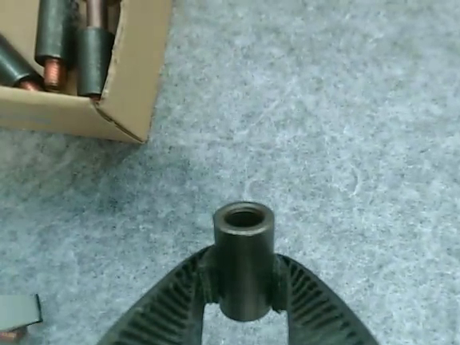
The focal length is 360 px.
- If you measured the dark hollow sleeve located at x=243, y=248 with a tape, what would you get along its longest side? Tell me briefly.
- Roughly 1.6 inches.
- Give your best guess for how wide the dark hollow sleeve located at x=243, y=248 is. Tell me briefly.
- I'd say 0.7 inches.
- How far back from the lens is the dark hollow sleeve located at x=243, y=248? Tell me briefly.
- It's 4.2 inches away.
